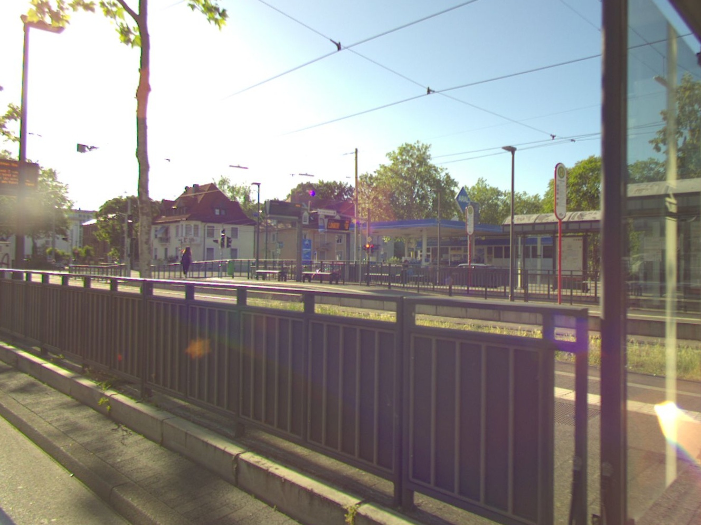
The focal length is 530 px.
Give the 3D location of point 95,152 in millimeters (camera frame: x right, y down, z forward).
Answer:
(-9230, -3967, 20267)

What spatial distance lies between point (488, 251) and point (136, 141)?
5860 cm

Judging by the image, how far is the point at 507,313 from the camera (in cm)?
1252

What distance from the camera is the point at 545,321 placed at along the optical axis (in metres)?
11.8

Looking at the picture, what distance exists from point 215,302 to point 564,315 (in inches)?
516

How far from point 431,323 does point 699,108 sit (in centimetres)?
1015

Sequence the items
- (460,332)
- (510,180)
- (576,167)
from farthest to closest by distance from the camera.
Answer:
(576,167) → (510,180) → (460,332)

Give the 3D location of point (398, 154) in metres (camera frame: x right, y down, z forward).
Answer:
(6.94, -14.52, 71.99)

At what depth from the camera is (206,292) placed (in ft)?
76.8

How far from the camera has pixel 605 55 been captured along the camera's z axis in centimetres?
181

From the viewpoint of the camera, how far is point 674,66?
88.6 inches

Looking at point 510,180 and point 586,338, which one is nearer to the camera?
point 586,338

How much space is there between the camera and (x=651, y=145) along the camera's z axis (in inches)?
1460

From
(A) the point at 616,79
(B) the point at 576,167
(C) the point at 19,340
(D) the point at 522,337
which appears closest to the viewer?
(A) the point at 616,79

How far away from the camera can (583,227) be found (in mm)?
18294

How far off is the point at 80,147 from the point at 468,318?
15.5m

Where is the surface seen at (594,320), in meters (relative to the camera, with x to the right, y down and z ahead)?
(5.28, 1.21, 10.93)

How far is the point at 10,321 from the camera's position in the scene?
7.76 m

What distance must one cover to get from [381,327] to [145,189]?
690 centimetres

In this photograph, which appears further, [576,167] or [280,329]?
[576,167]

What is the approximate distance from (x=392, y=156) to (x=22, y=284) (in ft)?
229

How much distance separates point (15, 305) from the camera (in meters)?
7.58

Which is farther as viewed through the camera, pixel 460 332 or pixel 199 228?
pixel 199 228
